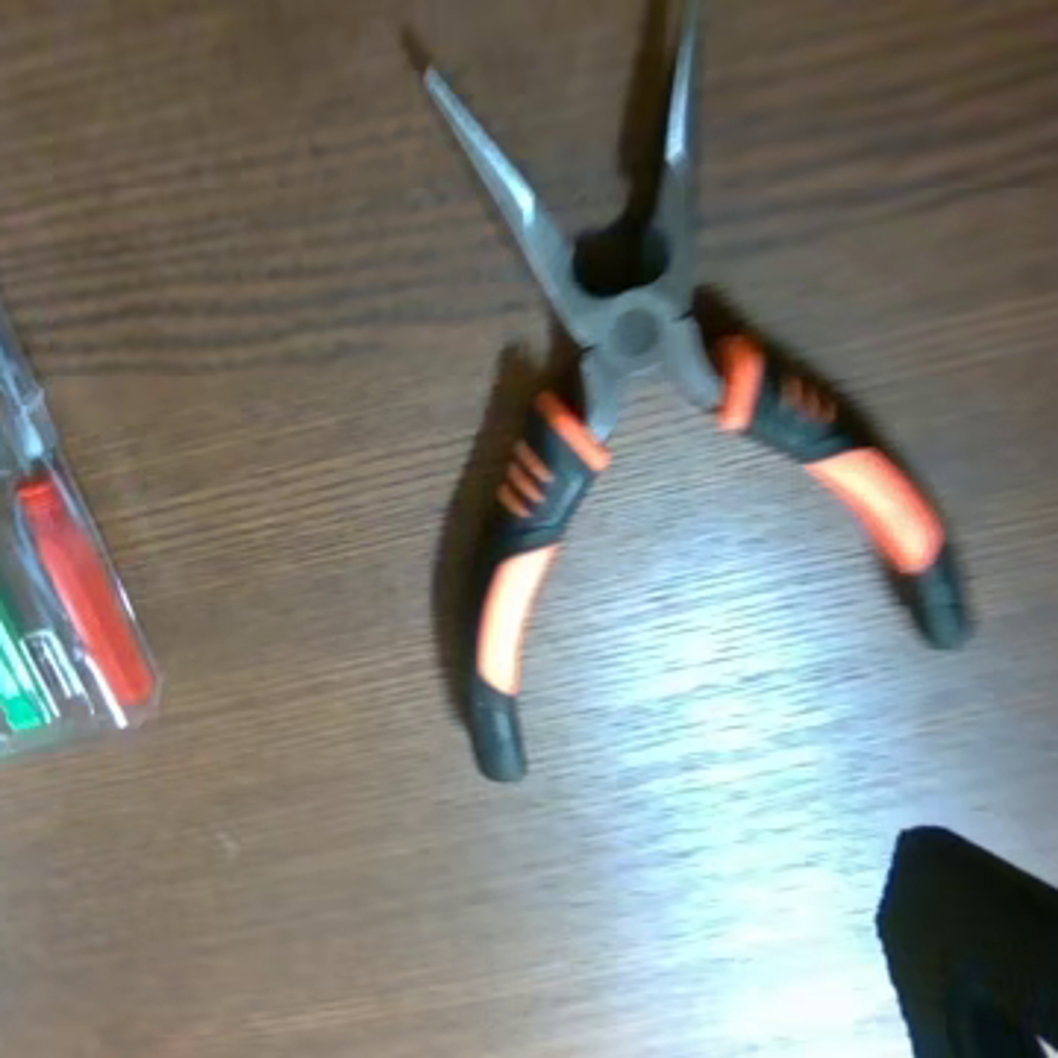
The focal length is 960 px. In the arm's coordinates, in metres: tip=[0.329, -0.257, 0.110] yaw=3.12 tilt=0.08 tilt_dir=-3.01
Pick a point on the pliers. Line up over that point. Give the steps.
Pliers: pixel (636, 333)
Spot straight below the gripper: (380, 460)
Gap right in the image ≈ 0.049 m
Gap up in the image ≈ 0.030 m
Image right, in the arm's axes = (cos(yaw), sin(yaw)) = (cos(3.12), sin(3.12)) = (-1.000, 0.022)
Image up, in the arm's axes = (-sin(yaw), cos(yaw)) = (-0.022, -1.000)
Move = gap right × image right + gap up × image up = 0.049 × (-1.000, 0.022) + 0.030 × (-0.022, -1.000) = (-0.050, -0.029) m
Goal = tip + move = (0.329, -0.257) + (-0.050, -0.029) = (0.279, -0.286) m
Length of the move = √((-0.050)² + (-0.029)²) = 0.058 m
Lined up to begin with (within 0.02 m)? 0.058 ≥ 0.02, so no
